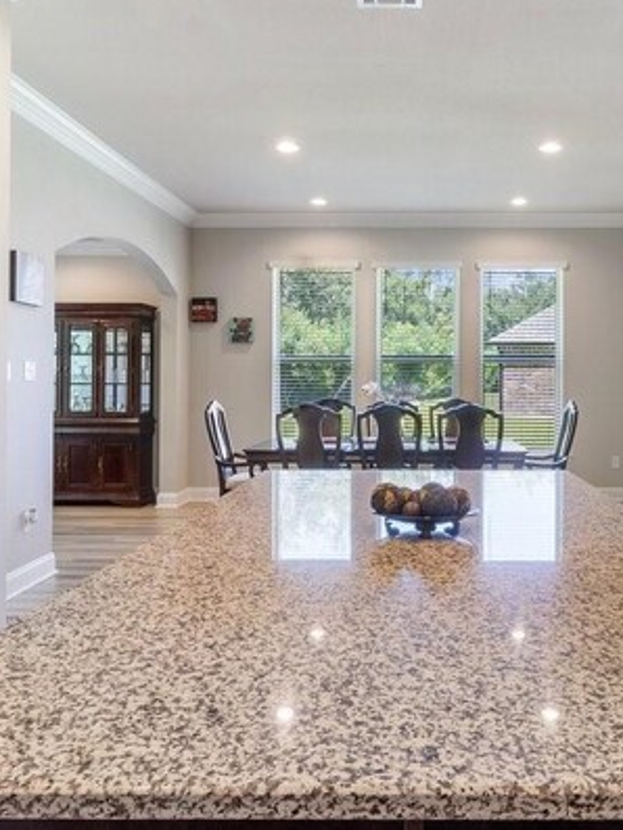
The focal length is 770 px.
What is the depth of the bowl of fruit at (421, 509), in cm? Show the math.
Opposite edges: (371, 509), (472, 509)
Actual size ≈ 22.5 cm
Size in pixels = 472 − 371 = 101 px
Depth = focal length × actual size / size in pixels = 770 × 22.5 / 101 = 171.5 cm
